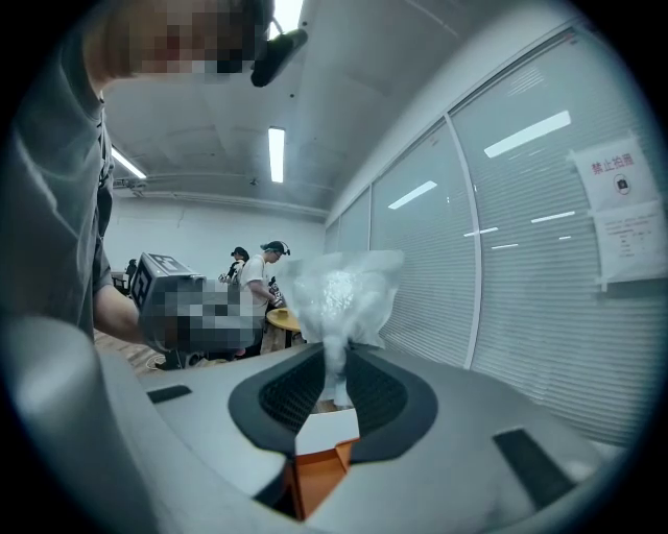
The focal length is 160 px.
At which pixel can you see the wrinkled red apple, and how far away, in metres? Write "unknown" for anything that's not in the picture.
unknown
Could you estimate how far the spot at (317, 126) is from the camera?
2.10 m.
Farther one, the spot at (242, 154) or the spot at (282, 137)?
The spot at (242, 154).
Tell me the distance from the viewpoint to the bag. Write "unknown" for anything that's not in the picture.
0.11 m.
